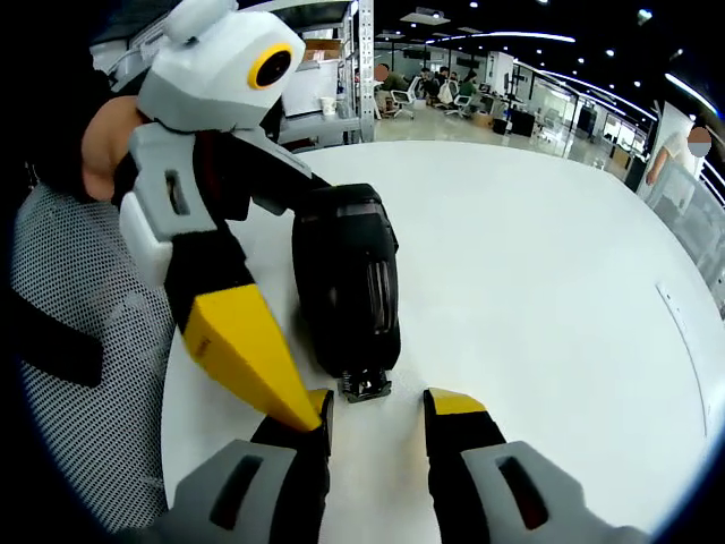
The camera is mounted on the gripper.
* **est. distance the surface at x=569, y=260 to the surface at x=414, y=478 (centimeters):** 25
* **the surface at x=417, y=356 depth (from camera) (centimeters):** 14
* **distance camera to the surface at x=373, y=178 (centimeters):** 30
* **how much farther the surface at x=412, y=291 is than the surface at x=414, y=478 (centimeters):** 8
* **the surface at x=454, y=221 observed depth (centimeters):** 23
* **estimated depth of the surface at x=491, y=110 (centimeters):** 321
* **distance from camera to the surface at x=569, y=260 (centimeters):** 19
